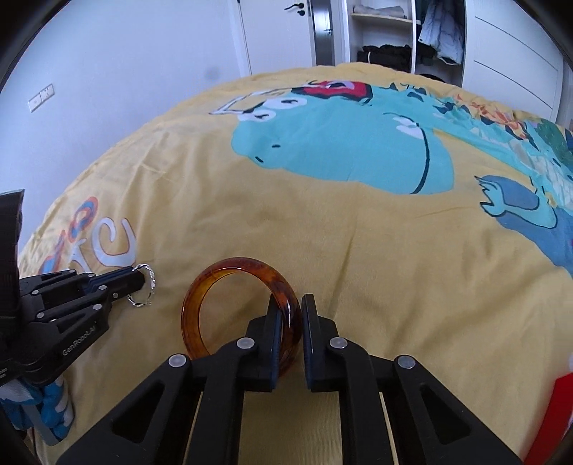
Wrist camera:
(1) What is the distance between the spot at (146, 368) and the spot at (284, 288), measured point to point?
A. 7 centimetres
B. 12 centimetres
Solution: B.
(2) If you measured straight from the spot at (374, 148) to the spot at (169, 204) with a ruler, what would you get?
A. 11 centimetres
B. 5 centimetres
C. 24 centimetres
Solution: C.
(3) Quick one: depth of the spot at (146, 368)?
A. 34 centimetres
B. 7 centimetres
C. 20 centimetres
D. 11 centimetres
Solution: D.
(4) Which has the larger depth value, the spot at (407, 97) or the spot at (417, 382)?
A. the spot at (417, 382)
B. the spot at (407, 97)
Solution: B.
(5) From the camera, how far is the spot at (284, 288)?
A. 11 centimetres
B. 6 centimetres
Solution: A.
